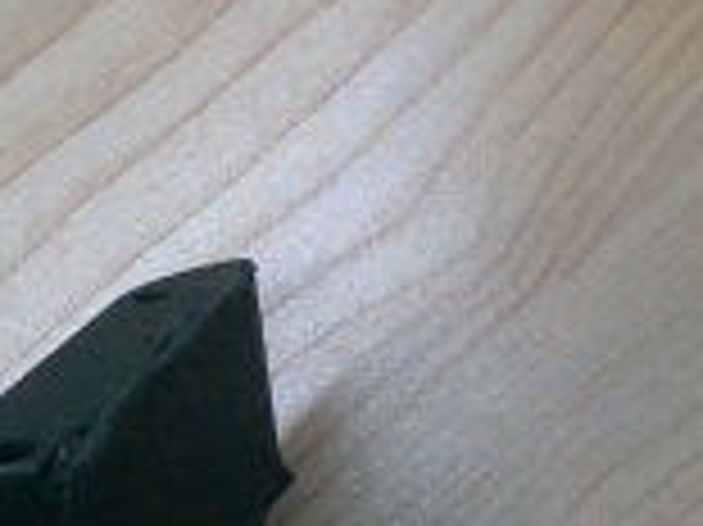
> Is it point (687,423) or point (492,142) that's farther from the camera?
point (492,142)
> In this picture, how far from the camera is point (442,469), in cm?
10.6 cm
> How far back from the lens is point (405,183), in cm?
12.4 cm
